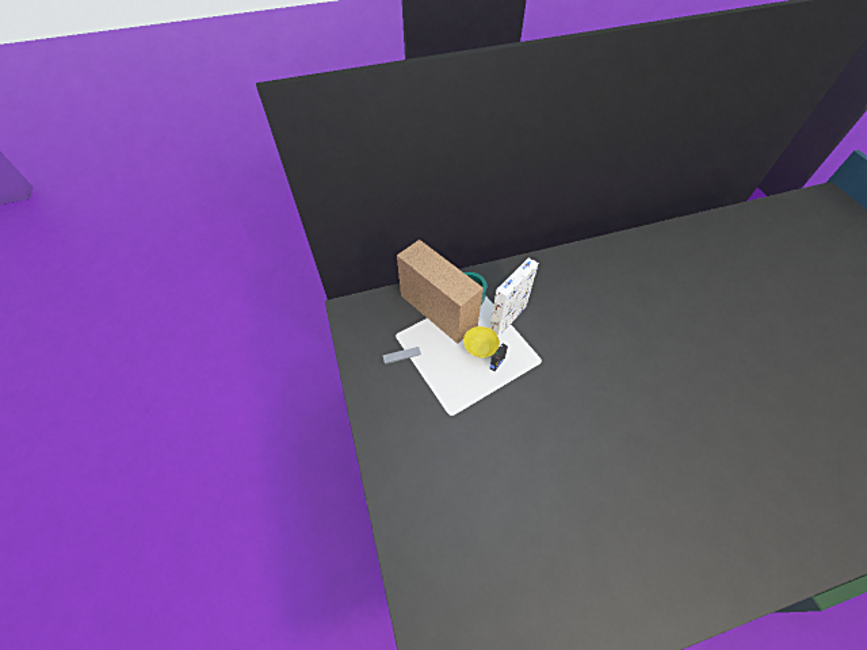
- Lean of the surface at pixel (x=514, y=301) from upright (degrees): 0
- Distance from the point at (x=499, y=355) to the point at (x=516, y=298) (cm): 16
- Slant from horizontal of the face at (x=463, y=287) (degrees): 0
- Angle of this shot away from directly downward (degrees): 34
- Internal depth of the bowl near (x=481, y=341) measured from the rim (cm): 3
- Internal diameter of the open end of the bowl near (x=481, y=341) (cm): 9
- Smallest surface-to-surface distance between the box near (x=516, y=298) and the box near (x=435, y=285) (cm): 3
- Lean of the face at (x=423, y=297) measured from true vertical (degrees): 0
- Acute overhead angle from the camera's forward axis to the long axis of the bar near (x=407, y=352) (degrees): 74
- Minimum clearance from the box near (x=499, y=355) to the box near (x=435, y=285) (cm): 10
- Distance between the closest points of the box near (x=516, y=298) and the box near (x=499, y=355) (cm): 5
